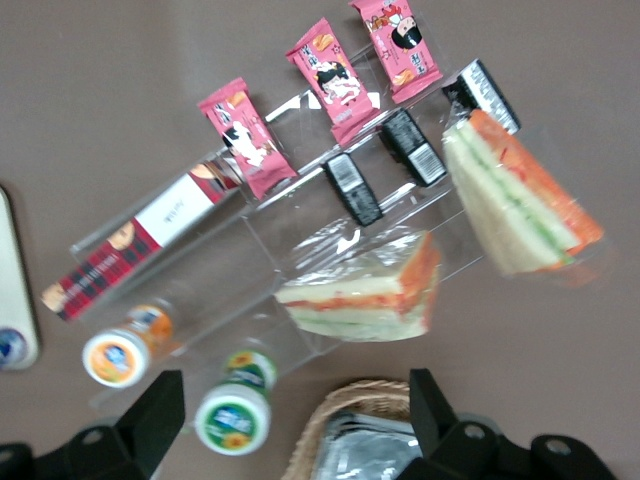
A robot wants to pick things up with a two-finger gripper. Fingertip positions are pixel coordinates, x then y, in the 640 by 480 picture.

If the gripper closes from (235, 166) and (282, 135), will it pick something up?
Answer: No

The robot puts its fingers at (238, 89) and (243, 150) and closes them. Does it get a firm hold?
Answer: No

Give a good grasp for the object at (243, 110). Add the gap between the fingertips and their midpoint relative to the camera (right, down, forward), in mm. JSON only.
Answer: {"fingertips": [[213, 130], [288, 144]], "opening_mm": 90, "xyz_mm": [-86, -121, 452]}

